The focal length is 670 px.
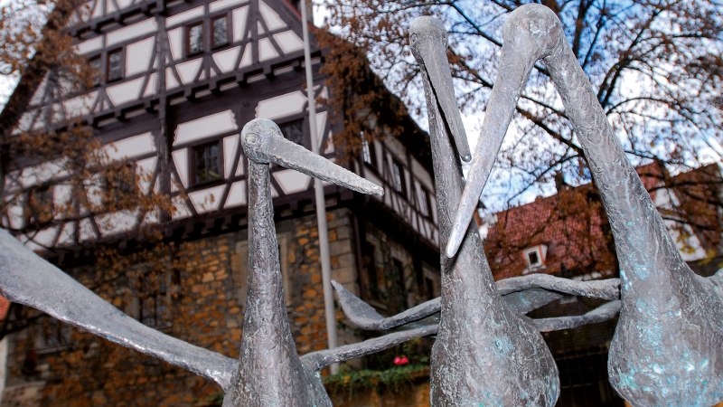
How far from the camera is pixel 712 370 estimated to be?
75.7 inches

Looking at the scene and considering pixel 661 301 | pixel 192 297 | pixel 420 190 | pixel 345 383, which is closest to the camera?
pixel 661 301

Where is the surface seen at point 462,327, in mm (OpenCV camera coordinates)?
(302, 372, 2014)

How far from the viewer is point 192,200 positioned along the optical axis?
1216 centimetres

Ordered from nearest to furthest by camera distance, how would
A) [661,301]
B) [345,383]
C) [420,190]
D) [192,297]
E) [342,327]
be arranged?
[661,301] < [345,383] < [342,327] < [192,297] < [420,190]

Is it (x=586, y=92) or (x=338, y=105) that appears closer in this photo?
(x=586, y=92)

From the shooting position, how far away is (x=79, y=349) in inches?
434

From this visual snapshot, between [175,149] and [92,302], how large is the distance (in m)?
10.9

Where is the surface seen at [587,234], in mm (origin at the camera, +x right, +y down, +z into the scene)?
(2826, 389, 8391)

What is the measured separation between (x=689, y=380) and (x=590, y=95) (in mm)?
859

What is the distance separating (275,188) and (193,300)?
271 centimetres

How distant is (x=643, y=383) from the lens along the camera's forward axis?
1952mm

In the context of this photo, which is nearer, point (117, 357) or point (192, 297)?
point (117, 357)

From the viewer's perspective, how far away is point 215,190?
1195cm

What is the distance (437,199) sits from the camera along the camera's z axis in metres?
2.13

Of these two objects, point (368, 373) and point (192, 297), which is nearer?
point (368, 373)

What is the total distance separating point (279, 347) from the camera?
205 centimetres

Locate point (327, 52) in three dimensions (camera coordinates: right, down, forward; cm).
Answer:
(-59, -264, 1172)

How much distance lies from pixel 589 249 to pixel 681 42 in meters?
2.74

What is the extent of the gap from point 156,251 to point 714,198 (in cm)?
823

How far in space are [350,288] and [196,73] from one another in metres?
5.27

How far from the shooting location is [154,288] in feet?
36.8

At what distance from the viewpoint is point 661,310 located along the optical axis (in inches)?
75.4
